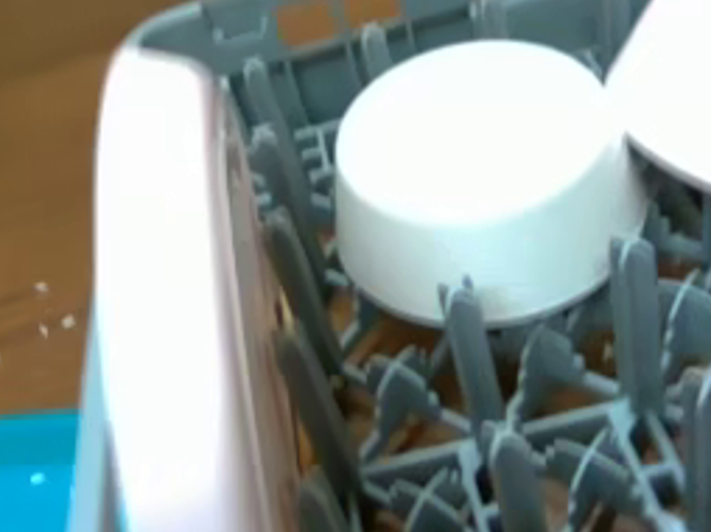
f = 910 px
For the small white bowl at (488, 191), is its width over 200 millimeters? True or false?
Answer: False
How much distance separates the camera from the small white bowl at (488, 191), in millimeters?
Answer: 296 millimeters
